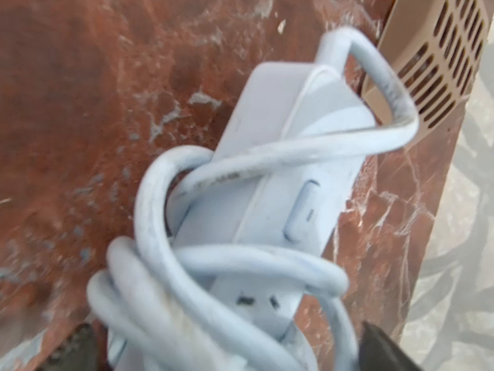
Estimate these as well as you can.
(1) Which of the beige slotted scoop @ (442, 27) or the pale blue power strip @ (292, 142) survives longer if the picture is cropped downward from its top? Format: JSON
Solution: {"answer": "the pale blue power strip"}
(2) A lid slides in horizontally and hides the pale blue power strip @ (292, 142) only after hiding the beige slotted scoop @ (442, 27). From which side of the image does it enter: right or left? Format: JSON
Solution: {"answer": "right"}
(3) Asked which side of the beige slotted scoop @ (442, 27) the pale blue power strip @ (292, 142) is on, which answer would be the truth, left or right? Format: JSON
Solution: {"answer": "left"}
